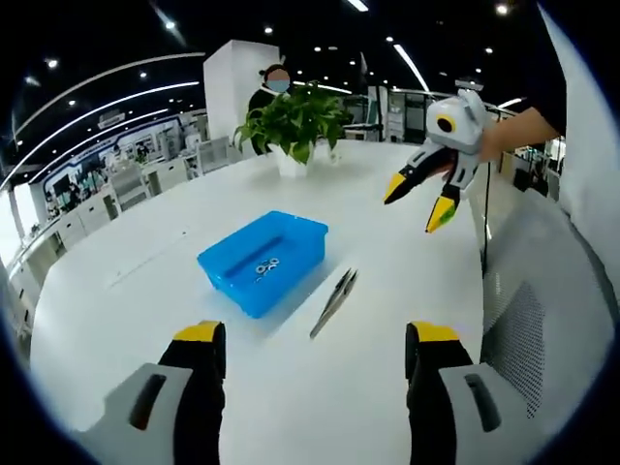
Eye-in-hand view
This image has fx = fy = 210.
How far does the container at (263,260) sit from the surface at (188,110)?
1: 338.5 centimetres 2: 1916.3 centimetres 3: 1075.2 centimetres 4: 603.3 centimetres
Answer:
4
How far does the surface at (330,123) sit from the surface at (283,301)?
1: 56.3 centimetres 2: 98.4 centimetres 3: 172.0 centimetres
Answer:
1
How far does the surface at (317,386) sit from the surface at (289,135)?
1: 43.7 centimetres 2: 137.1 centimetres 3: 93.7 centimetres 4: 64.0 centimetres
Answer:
4
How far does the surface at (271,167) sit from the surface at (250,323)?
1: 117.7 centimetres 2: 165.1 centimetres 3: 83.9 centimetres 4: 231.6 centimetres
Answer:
3
